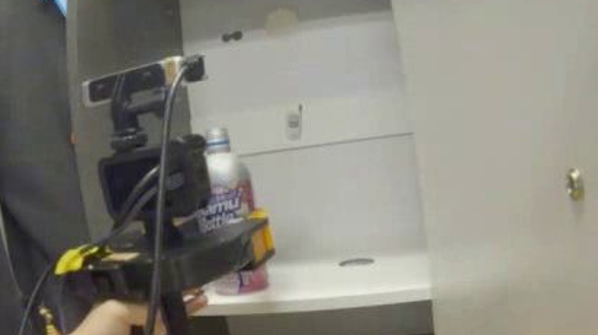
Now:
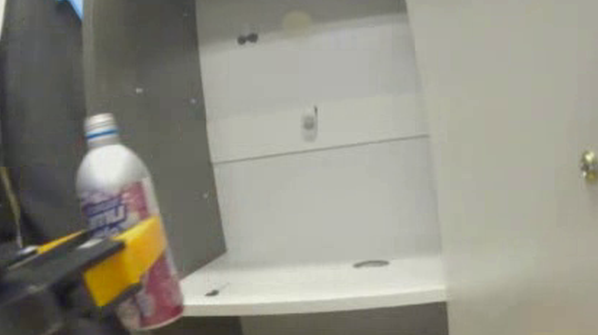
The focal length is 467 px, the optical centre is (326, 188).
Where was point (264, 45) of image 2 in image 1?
[249, 43]
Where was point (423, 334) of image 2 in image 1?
[408, 331]
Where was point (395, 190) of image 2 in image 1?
[379, 188]
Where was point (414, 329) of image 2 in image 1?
[400, 327]
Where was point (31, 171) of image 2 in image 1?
[13, 170]
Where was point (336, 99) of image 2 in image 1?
[320, 97]
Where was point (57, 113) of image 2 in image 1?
[41, 112]
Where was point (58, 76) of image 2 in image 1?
[42, 74]
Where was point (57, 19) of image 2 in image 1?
[41, 17]
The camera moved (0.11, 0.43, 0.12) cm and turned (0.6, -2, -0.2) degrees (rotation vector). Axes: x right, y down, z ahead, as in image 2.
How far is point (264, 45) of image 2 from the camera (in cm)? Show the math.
In image 1: (249, 43)
Lens distortion: too large to triangulate
Depth by eye ~ 72.4 cm
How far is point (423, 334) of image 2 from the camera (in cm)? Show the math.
In image 1: (408, 331)
Lens distortion: too large to triangulate
Depth by eye ~ 72.8 cm
